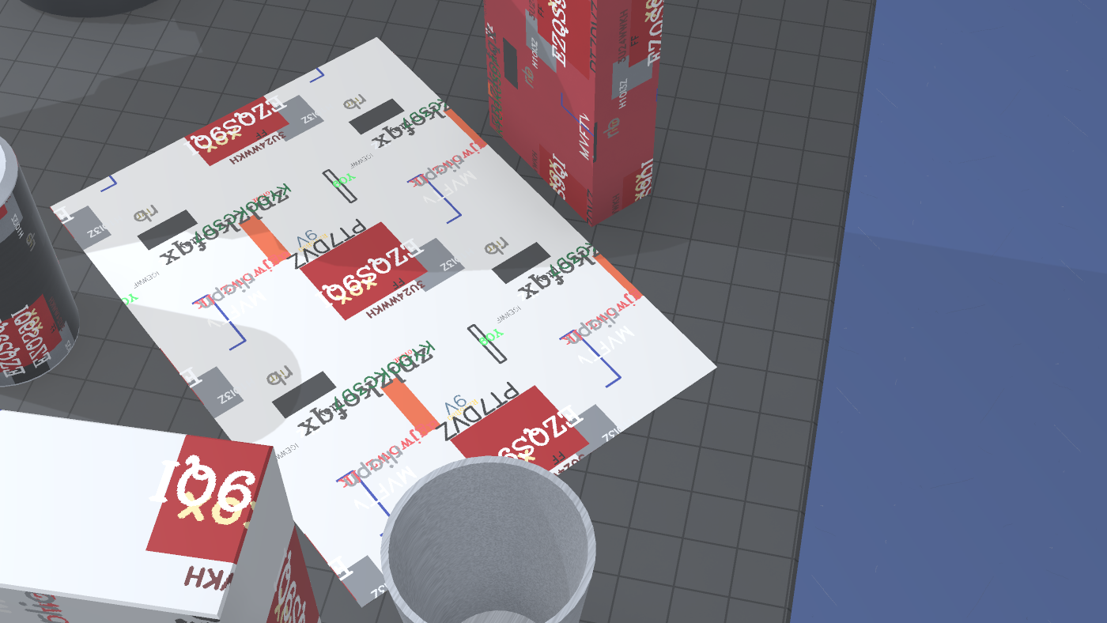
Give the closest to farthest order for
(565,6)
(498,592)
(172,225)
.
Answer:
(498,592) < (565,6) < (172,225)

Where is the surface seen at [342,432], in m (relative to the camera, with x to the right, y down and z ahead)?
(-0.101, 0.058, 0.759)

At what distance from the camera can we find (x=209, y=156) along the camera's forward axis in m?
0.867

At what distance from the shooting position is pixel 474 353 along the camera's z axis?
787 mm

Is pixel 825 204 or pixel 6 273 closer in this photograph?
pixel 6 273

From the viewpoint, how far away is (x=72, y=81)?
902mm

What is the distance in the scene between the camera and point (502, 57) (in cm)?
82.1

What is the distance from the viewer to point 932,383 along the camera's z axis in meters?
1.708

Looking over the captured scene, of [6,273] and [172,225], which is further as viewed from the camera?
[172,225]

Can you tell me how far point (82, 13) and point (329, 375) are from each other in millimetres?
301

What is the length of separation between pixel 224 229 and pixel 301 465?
154 mm

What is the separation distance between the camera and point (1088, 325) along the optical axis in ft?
5.752

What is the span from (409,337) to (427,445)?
65 millimetres

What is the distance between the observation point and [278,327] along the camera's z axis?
797 mm

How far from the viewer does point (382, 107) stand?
2.916 feet

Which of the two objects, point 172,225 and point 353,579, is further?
point 172,225

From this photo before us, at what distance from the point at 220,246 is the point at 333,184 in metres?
0.070

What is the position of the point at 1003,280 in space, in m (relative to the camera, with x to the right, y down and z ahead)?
(0.506, -0.035, 1.791)

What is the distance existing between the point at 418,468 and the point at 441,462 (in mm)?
11

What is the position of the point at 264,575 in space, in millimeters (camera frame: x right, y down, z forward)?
(-79, 73, 437)

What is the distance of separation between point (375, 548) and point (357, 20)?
0.349 meters

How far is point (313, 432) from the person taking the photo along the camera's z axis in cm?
76.0

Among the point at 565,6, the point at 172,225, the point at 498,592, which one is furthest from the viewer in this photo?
the point at 172,225
